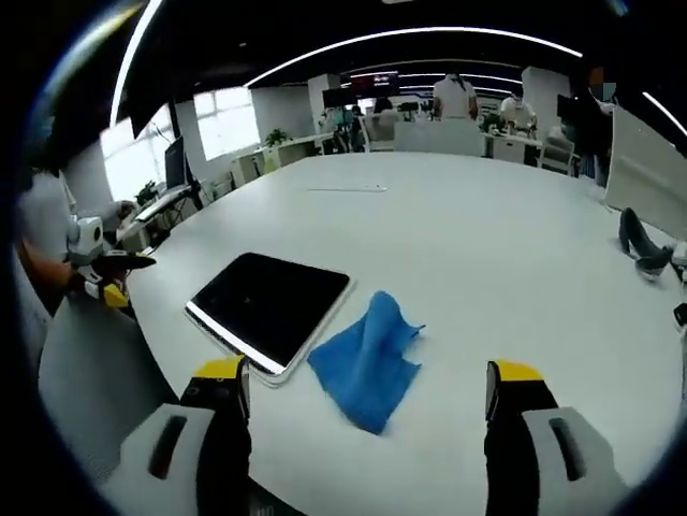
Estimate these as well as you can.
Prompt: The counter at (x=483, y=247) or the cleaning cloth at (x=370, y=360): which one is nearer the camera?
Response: the cleaning cloth

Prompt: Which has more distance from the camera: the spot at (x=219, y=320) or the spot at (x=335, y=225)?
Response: the spot at (x=335, y=225)

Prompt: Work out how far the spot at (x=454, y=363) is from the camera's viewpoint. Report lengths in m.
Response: roughly 0.175 meters

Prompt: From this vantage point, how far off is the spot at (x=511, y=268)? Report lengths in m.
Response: roughly 0.263 meters

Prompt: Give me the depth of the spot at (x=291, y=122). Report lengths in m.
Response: roughly 4.967 meters

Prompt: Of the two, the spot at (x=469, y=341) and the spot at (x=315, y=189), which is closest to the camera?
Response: the spot at (x=469, y=341)

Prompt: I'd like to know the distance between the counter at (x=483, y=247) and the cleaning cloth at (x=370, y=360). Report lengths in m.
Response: roughly 0.254 meters

